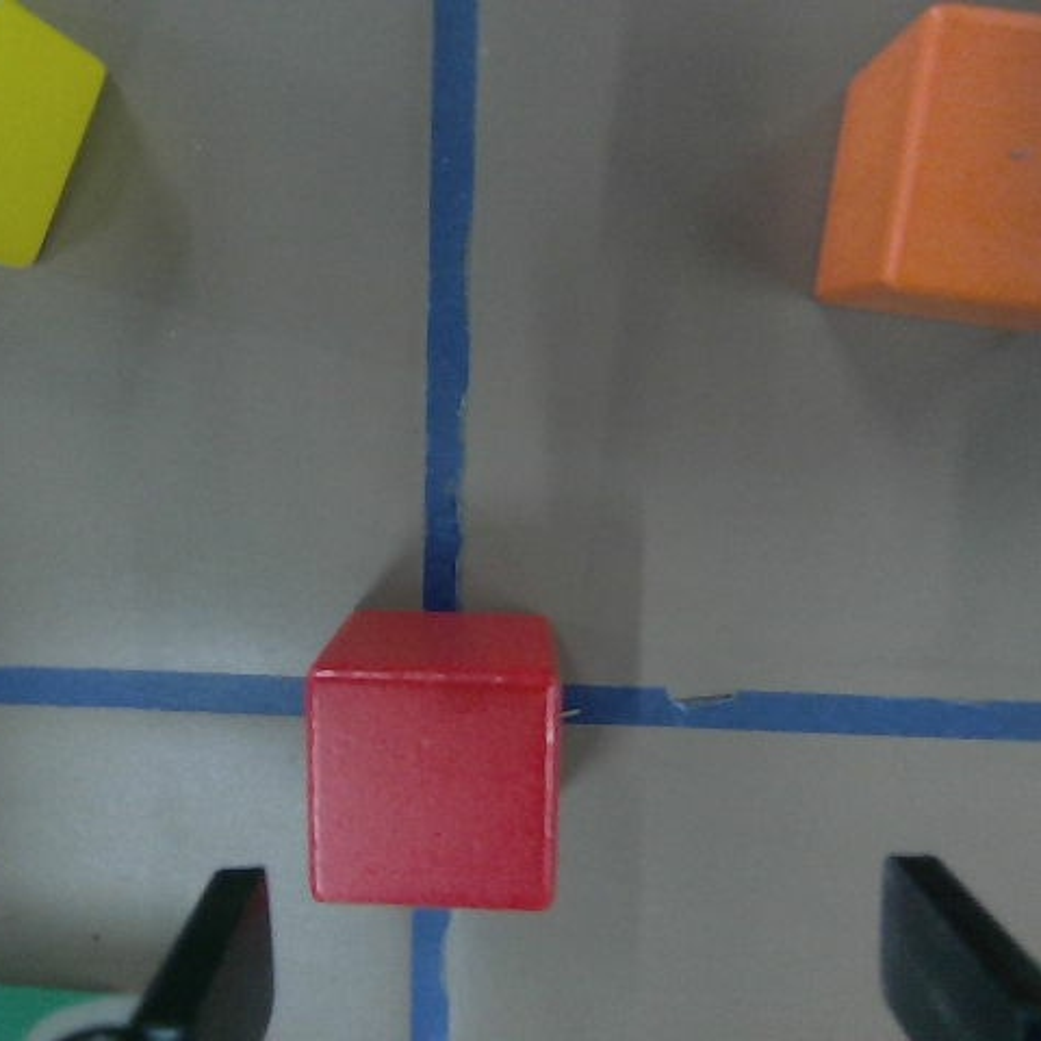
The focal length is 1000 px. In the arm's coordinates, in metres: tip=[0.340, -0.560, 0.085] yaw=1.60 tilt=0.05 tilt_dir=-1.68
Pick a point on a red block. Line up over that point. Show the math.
Red block: at (434, 710)
Where the gripper would land: (567, 804)
Gap right in the picture ≈ -0.025 m
Gap up in the picture ≈ 0.020 m
Picture right, in the arm's axes = (cos(yaw), sin(yaw)) = (cos(1.60), sin(1.60)) = (-0.029, 1.000)
Picture up, in the arm's axes = (-sin(yaw), cos(yaw)) = (-1.000, -0.029)
Move = gap right · picture right + gap up · picture up = -0.025 · (-0.029, 1.000) + 0.020 · (-1.000, -0.029) = (-0.019, -0.026) m
New position = tip + move = (0.340, -0.560) + (-0.019, -0.026) = (0.321, -0.586) m
Length of the move = √((-0.019)² + (-0.026)²) = 0.032 m
Lined up to begin with (within 0.02 m)? 0.032 ≥ 0.02, so no
